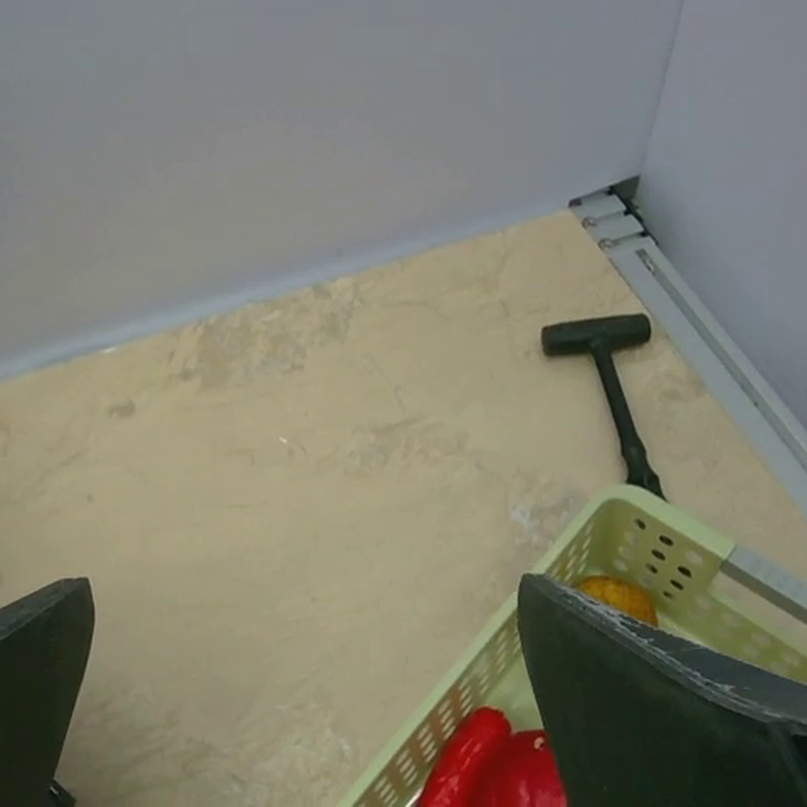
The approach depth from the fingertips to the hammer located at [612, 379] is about 0.295 metres.
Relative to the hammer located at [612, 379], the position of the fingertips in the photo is lower.
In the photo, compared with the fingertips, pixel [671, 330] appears higher.
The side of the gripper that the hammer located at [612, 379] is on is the right.
